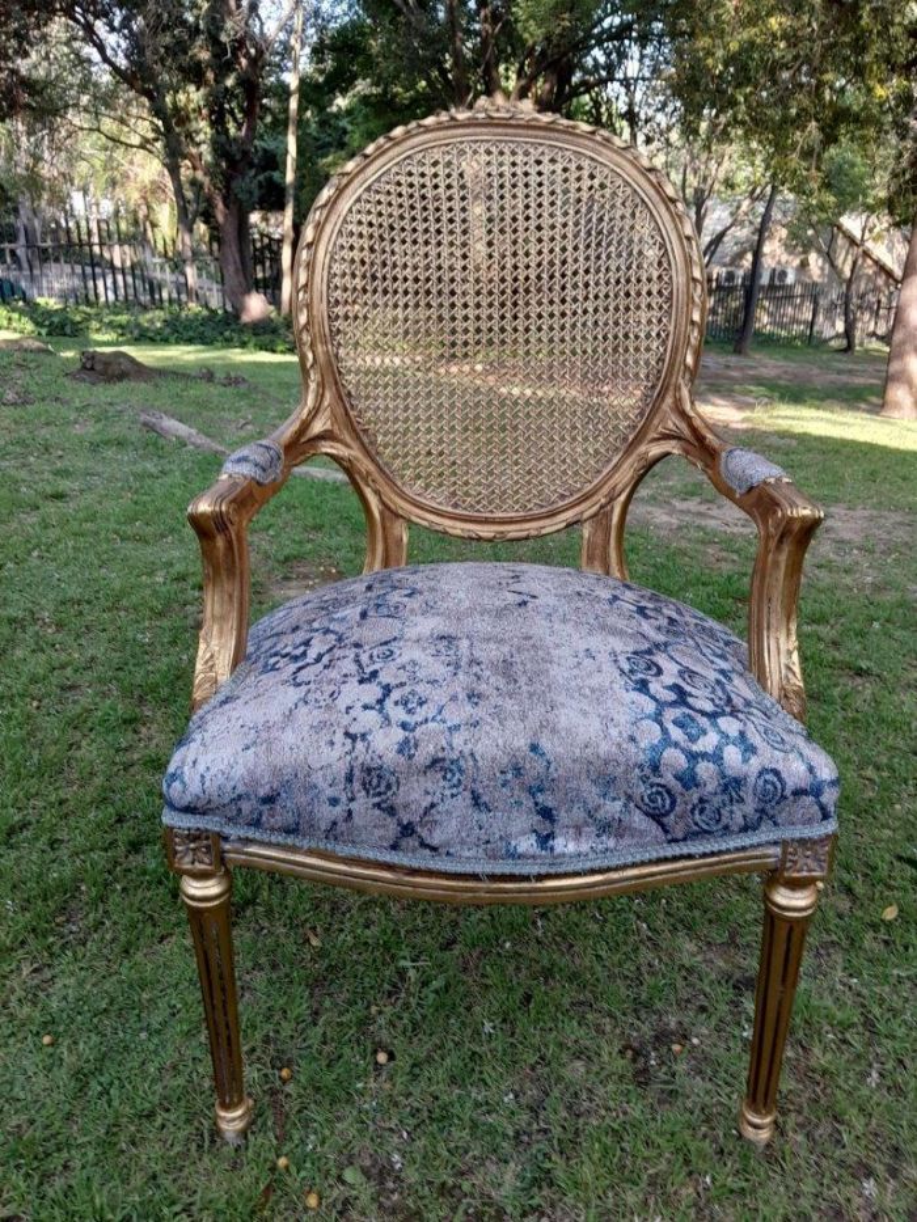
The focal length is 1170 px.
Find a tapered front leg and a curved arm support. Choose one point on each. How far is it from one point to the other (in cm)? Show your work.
Tapered front leg: pixel (778, 977), depth ~ 108.8 cm
Curved arm support: pixel (772, 565), depth ~ 114.2 cm
Offset across the image ~ 38.6 cm
Depth offset = 114.2 - 108.8 = 5.4 cm
Straight-line distance = sqrt(offset across the image**2 + depth offset**2) = sqrt(38.6**2 + 5.4**2) = 39.0 cm
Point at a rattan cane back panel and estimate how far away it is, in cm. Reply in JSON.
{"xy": [498, 317], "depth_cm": 150.4}
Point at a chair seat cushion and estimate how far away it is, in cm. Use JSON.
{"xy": [499, 726], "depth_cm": 100.6}
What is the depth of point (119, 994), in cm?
131.9
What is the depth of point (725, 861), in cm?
103.0
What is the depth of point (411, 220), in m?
1.458
